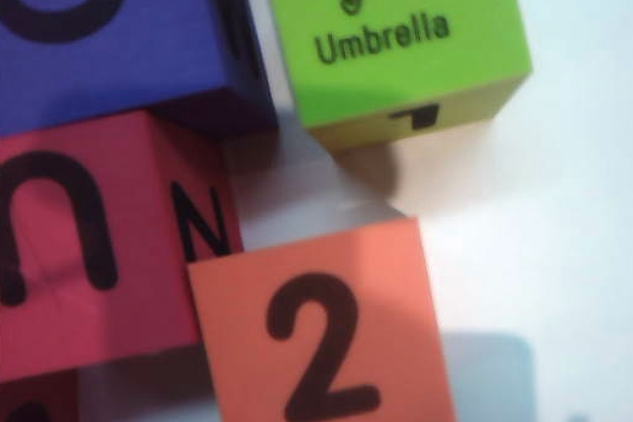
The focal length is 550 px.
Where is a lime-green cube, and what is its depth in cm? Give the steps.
Pixel: (397, 44)
Opposite edges: (281, 55), (518, 3)
Apparent size = sqrt((518 - 281)^2 + (55 - 3)^2) = 243 px
Actual size ≈ 5.0 cm
Depth = focal length * actual size / apparent size = 550 * 5.0 / 243 = 11.3 cm
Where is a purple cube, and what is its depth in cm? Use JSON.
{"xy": [109, 32], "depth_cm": 11.5}
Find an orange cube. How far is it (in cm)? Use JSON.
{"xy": [325, 355], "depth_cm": 11.7}
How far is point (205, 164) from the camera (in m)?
0.147
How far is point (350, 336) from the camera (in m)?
0.117
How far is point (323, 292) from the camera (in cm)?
11.7
